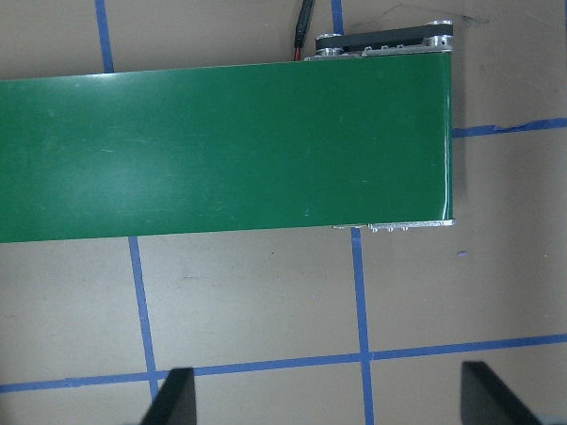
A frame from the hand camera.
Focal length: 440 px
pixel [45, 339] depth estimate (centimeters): 50.8
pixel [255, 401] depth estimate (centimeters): 51.1
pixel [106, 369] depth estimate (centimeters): 51.1
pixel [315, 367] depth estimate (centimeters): 50.3
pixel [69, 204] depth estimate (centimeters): 41.7
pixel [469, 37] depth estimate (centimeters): 44.5
